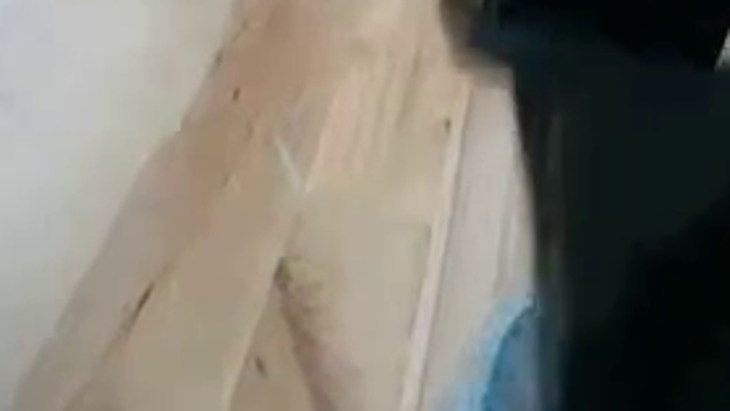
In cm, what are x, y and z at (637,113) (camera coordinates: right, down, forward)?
(3.2, -1.1, 9.7)

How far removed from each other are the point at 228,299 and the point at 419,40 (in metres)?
0.169

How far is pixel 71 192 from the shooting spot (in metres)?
0.295

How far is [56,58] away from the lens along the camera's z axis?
0.339 m

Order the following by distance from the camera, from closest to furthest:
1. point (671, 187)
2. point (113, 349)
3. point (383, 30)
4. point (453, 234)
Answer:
point (671, 187) < point (113, 349) < point (453, 234) < point (383, 30)

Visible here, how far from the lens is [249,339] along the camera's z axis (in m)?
0.264

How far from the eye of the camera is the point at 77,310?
262mm

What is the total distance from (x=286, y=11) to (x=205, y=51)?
0.154ft

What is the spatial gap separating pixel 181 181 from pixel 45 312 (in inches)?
2.68

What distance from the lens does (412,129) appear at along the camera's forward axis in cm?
34.8

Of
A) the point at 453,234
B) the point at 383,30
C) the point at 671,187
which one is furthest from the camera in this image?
the point at 383,30

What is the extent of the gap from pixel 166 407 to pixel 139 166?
0.317 ft

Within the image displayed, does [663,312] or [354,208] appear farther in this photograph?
[354,208]

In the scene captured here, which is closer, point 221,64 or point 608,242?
point 608,242

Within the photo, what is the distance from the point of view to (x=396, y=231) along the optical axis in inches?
12.10

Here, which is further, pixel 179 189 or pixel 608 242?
pixel 179 189

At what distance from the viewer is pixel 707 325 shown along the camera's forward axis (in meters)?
0.103

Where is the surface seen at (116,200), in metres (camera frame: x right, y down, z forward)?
(-0.081, -0.001, 0.295)

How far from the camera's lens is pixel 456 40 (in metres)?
0.395

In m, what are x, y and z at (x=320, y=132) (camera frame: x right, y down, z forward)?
(-0.016, -0.027, 0.337)

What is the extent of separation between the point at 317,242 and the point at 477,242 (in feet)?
0.193

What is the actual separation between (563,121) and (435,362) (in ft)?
0.587

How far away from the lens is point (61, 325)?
0.844 feet
